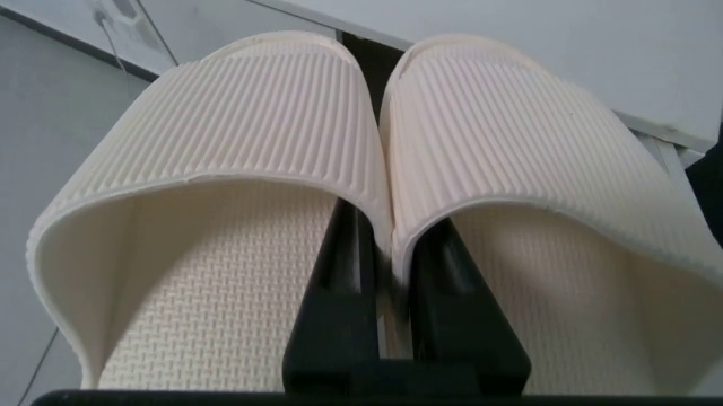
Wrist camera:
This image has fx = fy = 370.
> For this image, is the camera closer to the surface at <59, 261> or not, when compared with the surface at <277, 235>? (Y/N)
Y
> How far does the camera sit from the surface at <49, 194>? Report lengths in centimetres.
approx. 117.8 centimetres
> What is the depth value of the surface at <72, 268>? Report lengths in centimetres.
approx. 17.4 centimetres
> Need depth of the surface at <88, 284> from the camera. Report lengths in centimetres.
approx. 18.3 centimetres
